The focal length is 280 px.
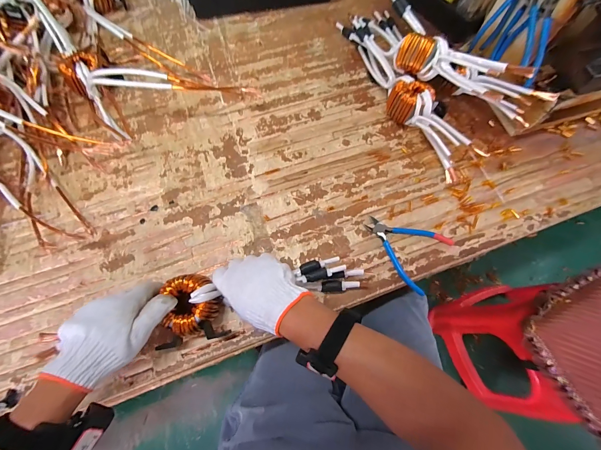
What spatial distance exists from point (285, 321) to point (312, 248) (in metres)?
0.186

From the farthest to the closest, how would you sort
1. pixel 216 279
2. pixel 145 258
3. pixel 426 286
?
1. pixel 426 286
2. pixel 145 258
3. pixel 216 279

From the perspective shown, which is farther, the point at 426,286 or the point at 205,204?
the point at 426,286

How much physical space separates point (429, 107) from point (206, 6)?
0.585 meters

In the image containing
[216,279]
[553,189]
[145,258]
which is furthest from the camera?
[553,189]

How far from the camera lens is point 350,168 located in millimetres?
556

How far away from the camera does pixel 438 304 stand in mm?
1191

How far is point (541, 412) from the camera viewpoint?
0.779 meters

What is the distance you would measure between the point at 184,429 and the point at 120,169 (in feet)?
3.215

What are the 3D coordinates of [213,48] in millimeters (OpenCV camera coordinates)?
(-209, -422, 677)

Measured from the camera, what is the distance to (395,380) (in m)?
0.270

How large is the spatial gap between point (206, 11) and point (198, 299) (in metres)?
0.707

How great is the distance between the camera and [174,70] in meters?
0.646

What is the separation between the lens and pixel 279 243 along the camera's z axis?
19.57 inches

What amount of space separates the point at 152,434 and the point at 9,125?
104.6 cm

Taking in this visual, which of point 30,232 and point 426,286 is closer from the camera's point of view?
point 30,232

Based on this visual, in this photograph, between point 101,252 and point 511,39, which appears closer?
point 101,252

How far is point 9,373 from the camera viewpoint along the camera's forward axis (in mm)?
412

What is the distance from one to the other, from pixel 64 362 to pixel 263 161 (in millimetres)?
419

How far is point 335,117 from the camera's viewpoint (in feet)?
1.976

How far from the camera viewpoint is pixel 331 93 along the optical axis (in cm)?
62.7

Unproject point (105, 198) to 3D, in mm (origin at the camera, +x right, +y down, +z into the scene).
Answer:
(-361, -49, 524)

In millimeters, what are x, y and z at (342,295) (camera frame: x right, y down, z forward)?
(68, 115, 461)
